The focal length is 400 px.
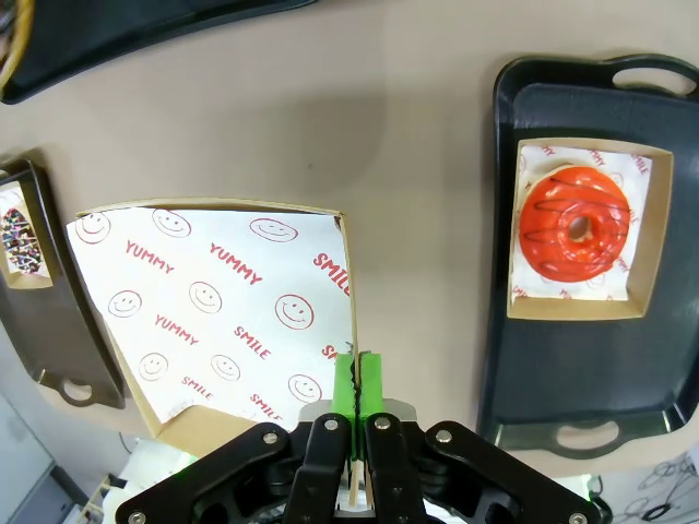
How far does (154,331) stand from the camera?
0.575 feet

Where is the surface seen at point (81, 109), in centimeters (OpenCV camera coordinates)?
(-29.0, -17.1, 32.5)

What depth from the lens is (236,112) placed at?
30.4cm

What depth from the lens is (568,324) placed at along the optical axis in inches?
13.11

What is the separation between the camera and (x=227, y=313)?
0.16 metres

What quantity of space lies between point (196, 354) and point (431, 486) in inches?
5.09

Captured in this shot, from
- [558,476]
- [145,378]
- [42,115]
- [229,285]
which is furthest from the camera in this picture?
[558,476]

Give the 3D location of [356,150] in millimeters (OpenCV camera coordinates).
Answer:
(1, -95, 302)

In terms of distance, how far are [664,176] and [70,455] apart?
3936mm

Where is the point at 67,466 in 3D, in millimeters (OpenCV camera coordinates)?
(-2741, 1865, 2728)

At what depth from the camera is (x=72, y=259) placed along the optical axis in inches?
16.56

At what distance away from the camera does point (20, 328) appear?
522 millimetres

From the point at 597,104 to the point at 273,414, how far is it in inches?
12.24

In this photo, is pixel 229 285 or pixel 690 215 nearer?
pixel 229 285

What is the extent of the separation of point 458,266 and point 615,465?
388 millimetres

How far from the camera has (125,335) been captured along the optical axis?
0.586ft

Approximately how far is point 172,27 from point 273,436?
13.22 inches

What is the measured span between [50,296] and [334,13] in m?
0.53

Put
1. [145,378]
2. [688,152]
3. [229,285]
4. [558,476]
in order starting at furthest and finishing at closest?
[558,476]
[688,152]
[145,378]
[229,285]

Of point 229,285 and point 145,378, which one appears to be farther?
point 145,378

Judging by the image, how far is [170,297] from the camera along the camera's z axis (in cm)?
16.2

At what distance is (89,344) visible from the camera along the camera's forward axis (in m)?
0.48

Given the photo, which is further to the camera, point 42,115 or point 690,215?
point 42,115
